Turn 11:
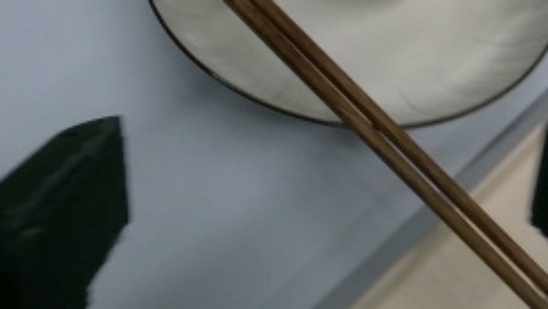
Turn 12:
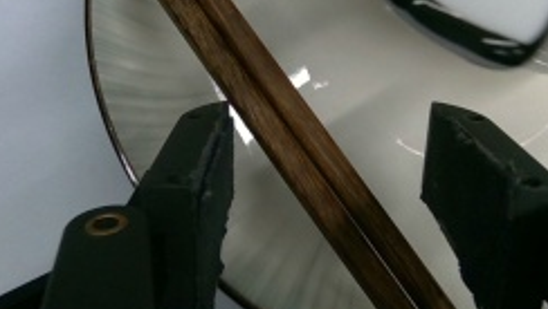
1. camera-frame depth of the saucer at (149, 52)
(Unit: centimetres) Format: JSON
{"result_cm": 12.1}
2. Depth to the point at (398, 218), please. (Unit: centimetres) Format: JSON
{"result_cm": 12.4}
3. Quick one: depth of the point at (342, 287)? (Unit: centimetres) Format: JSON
{"result_cm": 10.8}
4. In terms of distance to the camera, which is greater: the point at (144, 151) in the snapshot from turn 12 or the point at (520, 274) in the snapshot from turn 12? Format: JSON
{"result": "point at (144, 151) in the snapshot from turn 12"}
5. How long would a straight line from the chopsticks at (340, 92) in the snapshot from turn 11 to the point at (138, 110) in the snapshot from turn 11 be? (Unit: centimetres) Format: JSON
{"result_cm": 8.5}
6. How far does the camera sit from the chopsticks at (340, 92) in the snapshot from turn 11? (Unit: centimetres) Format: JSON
{"result_cm": 17.0}
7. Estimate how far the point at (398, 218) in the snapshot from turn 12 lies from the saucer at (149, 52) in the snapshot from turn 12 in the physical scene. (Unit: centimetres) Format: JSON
{"result_cm": 7.5}
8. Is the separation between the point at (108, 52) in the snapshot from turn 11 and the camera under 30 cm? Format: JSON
{"result": true}
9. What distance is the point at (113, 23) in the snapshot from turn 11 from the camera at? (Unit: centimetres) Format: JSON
{"result_cm": 21.5}
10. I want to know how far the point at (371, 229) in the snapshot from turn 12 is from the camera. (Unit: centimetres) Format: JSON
{"result_cm": 9.7}
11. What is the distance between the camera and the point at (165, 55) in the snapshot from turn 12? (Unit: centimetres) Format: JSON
{"result_cm": 12.5}
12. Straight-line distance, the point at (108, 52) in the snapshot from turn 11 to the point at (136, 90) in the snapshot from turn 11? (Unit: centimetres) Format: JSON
{"result_cm": 2.3}
